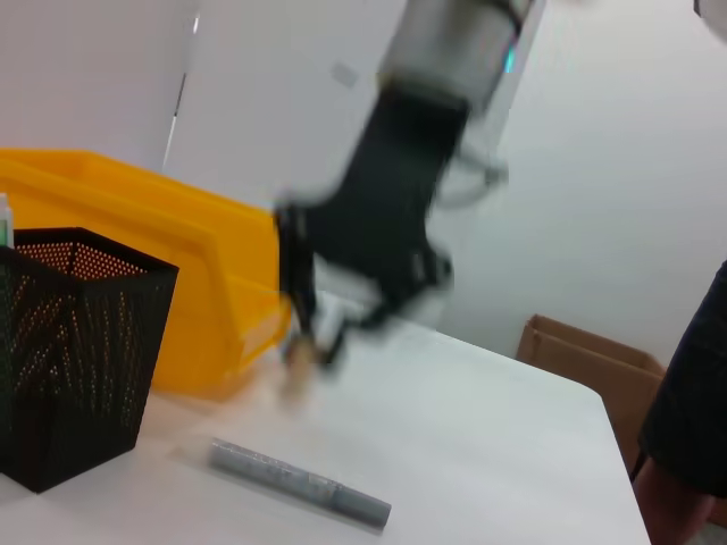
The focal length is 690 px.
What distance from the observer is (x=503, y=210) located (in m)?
2.747

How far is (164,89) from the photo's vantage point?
0.842 meters

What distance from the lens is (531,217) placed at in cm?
273.2

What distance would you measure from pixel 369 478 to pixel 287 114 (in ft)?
1.798

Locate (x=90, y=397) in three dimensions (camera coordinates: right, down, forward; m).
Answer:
(-0.129, 0.059, 0.338)

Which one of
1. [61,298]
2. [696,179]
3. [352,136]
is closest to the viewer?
[61,298]

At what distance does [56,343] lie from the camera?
12.37 inches

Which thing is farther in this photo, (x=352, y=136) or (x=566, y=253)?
(x=566, y=253)

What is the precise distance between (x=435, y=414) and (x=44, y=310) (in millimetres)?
346

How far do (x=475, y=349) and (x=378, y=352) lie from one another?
0.164 meters

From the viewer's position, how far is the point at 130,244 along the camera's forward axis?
1.469 feet

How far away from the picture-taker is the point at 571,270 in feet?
9.004

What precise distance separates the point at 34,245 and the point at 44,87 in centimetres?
33.0

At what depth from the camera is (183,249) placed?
43.8cm

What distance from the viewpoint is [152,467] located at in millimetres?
379

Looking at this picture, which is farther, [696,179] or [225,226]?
[696,179]

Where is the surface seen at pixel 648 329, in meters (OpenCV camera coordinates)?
(1.145, 0.212, 2.737)

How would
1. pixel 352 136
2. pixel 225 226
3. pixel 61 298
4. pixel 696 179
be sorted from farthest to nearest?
pixel 696 179 > pixel 352 136 > pixel 225 226 > pixel 61 298

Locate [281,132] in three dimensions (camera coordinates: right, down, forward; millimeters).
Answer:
(-94, -181, 872)

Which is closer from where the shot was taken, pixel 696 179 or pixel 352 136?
pixel 352 136

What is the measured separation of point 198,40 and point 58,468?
2.169 feet

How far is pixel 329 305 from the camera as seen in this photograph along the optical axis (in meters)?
0.800

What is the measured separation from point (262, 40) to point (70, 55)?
265 millimetres
